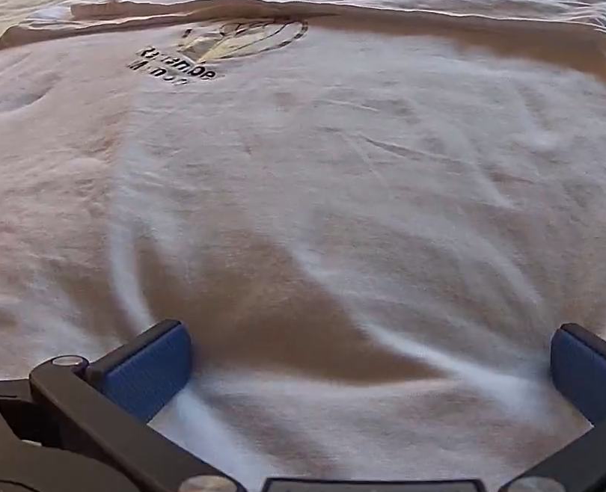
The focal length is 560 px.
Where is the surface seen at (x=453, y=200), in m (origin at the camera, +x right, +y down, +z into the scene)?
(0.050, -0.015, 0.180)

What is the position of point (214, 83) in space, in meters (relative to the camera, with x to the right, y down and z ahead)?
(-0.044, -0.078, 0.262)

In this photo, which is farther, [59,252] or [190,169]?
[190,169]

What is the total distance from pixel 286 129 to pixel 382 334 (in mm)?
107

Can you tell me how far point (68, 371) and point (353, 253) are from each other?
94 millimetres

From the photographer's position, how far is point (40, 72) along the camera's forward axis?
0.316 metres

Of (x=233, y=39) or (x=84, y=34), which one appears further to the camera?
(x=84, y=34)

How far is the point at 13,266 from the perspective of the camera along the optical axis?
0.560ft

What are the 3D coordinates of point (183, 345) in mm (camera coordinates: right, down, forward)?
(-30, 25, 138)

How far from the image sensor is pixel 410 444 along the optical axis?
0.118 meters

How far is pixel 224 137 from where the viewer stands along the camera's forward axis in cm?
21.9

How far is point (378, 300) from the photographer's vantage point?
150 mm

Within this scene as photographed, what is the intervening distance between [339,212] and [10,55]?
0.311 metres

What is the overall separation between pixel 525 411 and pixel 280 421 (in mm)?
57

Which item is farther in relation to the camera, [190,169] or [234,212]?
[190,169]

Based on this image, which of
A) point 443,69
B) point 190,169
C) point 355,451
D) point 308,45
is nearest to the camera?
point 355,451

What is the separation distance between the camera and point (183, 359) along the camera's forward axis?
136mm

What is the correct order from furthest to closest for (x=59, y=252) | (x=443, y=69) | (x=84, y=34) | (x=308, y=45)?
(x=84, y=34) > (x=308, y=45) > (x=443, y=69) > (x=59, y=252)

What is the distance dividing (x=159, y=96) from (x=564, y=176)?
185mm

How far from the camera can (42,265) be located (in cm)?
17.0

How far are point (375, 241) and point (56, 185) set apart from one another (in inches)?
5.04

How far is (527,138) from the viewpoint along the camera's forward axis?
0.204 m

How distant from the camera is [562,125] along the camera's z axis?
0.688 feet
